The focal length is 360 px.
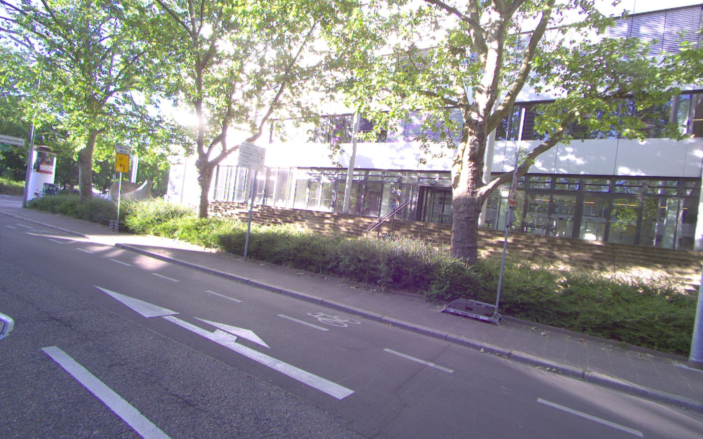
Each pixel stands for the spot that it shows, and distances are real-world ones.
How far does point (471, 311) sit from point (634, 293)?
3.40m

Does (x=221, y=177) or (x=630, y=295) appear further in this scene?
(x=221, y=177)

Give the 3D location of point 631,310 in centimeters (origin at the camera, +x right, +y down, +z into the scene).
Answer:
(532, 150, 691)

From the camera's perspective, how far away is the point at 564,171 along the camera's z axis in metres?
18.3

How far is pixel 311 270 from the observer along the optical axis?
10315 mm

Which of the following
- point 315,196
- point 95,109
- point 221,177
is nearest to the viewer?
point 95,109

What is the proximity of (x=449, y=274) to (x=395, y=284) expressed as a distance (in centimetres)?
140

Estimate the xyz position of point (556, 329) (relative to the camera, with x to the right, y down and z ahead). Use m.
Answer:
(3.92, 1.85, 6.96)

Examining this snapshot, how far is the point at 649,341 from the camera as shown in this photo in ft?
20.8

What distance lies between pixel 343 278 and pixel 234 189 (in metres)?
24.6

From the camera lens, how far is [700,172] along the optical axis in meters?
15.6

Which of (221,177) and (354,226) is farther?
(221,177)

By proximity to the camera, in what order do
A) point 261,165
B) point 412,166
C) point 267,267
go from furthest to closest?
1. point 412,166
2. point 261,165
3. point 267,267

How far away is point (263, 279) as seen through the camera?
893 cm

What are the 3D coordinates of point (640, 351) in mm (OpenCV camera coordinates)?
(4978, 2038, 6264)

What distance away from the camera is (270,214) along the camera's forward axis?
21891 mm

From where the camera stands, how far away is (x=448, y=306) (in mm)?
8000

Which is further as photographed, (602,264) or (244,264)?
(602,264)

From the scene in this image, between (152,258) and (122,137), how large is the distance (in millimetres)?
14683

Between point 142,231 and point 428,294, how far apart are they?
40.2ft

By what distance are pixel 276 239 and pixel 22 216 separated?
1471 centimetres

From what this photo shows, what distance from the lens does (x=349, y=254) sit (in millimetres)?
9777

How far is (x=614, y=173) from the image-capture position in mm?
17187
